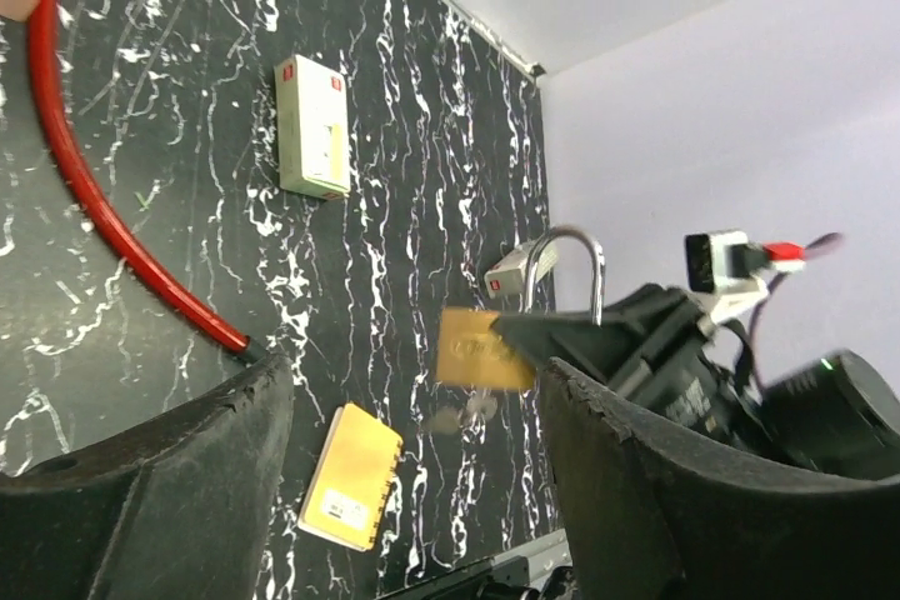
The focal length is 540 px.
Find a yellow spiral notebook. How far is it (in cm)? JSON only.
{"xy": [341, 509], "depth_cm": 45.2}
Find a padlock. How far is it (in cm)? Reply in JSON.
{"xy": [478, 363], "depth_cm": 35.7}
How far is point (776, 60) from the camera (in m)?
0.724
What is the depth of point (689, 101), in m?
0.792
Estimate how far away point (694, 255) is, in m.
0.372
